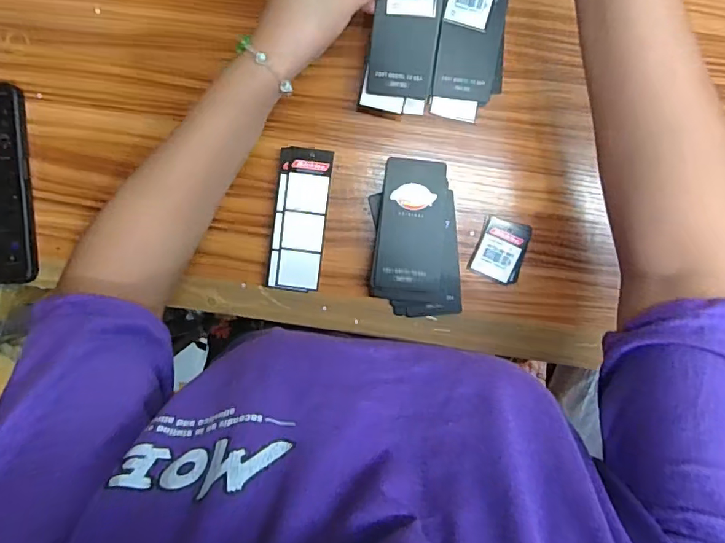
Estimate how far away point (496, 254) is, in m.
0.425
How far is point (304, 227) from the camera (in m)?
0.420
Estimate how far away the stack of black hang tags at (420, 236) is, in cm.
42.2
